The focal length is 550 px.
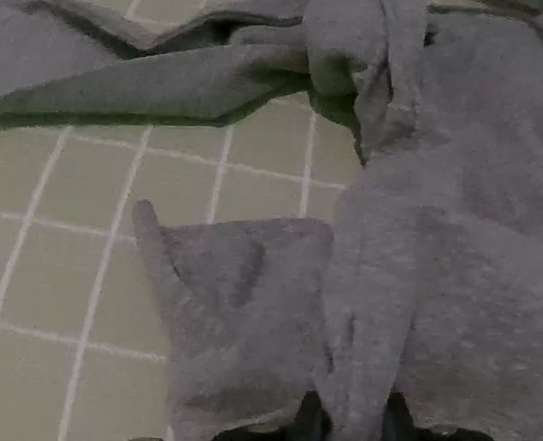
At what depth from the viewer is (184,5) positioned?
31.4cm

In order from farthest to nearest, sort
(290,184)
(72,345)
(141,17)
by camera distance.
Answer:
(141,17) > (290,184) > (72,345)

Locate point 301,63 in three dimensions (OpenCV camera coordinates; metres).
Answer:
(0.014, -0.080, 0.272)

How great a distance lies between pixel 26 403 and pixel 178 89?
155 millimetres

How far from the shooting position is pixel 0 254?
8.21 inches

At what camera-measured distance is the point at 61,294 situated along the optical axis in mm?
205

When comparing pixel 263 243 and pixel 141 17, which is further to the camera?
pixel 141 17

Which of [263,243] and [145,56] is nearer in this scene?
[263,243]

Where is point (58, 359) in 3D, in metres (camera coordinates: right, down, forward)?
(-0.082, 0.050, 0.191)

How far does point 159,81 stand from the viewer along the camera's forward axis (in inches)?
10.00

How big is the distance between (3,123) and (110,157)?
6.2 centimetres

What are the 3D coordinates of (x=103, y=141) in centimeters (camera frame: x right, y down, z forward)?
(-8.0, -3.7, 24.9)

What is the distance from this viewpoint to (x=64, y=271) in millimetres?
211

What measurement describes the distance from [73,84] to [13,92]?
0.03 meters

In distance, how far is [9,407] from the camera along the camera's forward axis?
17.7cm

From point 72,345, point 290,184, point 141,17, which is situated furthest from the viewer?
point 141,17

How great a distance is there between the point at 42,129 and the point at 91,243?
2.76 inches

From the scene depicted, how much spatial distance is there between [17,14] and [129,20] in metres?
0.08

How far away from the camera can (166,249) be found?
0.21 m

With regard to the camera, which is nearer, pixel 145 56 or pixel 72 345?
pixel 72 345

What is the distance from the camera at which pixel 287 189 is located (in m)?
0.25

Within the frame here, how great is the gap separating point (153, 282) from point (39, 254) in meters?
0.05

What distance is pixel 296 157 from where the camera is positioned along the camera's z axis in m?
0.26
